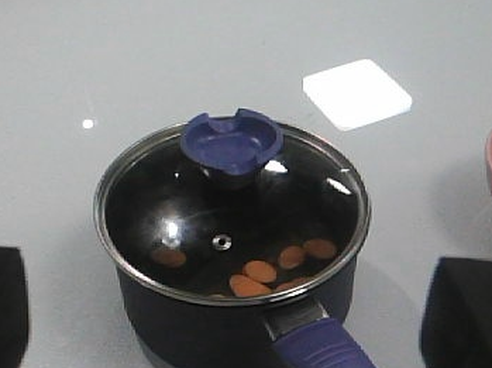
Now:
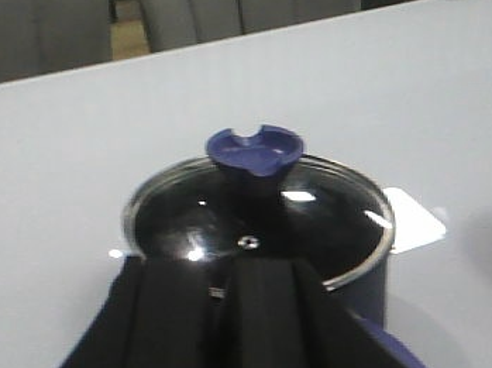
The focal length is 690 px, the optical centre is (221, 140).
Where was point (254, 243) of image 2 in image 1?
[227, 242]
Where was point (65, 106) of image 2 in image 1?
[32, 29]
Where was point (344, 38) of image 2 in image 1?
out of view
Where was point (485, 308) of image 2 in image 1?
hidden
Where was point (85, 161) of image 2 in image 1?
[56, 98]
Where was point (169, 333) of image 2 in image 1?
on the gripper
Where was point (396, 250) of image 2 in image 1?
hidden
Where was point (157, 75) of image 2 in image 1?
out of view
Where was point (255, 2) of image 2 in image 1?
out of view
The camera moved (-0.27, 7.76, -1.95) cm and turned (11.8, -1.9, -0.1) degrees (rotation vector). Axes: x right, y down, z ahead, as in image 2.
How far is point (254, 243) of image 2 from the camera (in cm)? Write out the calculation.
Same point in image 1: (227, 242)
Lens distortion: small
Corrected for the turn = (227, 242) rotated by (-11.8, 1.9, 0.1) degrees = (251, 394)
Disparity in y = 394 − 243 = 151 px
Pixels from centre = 394 − 140 = 254 px
Depth = (focal length × move down − pixels from centre × move ahead) ÷ disparity = (690 × 7.76 − 254 × (-1.95)) ÷ 151 = (5354.4 − (-495.3)) ÷ 151 = 5849.7 ÷ 151 = 38.7 cm
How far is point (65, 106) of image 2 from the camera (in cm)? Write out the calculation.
Same point in image 1: (32, 29)
Lens distortion: small
Corrected for the turn = (32, 29) rotated by (-11.8, 1.9, 0.1) degrees = (59, 172)
Disparity in y = 172 − 106 = 66 px
Pixels from centre = 172 − 140 = 32 px
Depth = (focal length × move down − pixels from centre × move ahead) ÷ disparity = (690 × 7.76 − 32 × (-1.95)) ÷ 66 = (5354.4 − (-62.4)) ÷ 66 = 5416.8 ÷ 66 = 82.1 cm
